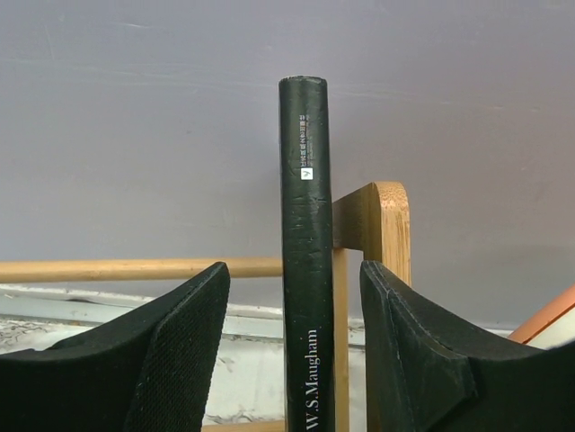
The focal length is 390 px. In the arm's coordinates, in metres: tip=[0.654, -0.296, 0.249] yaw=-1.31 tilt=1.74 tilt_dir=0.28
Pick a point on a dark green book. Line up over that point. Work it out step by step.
Dark green book: at (303, 94)
Going straight down, the gripper lands at: (294, 269)
Error right in the picture ≈ -0.003 m
Error up in the picture ≈ 0.021 m
Picture right, in the arm's axes = (cos(yaw), sin(yaw)) = (cos(-1.31), sin(-1.31)) = (0.258, -0.966)
Picture up, in the arm's axes = (-sin(yaw), cos(yaw)) = (0.966, 0.258)
Move = error right × picture right + error up × picture up = -0.003 × (0.258, -0.966) + 0.021 × (0.966, 0.258) = (0.020, 0.008) m
New position = tip + move = (0.654, -0.296) + (0.020, 0.008) = (0.674, -0.288) m
Distance to move = √(0.020² + 0.008²) = 0.022 m
Lined up to begin with (within 0.02 m)? 0.022 ≥ 0.02, so no
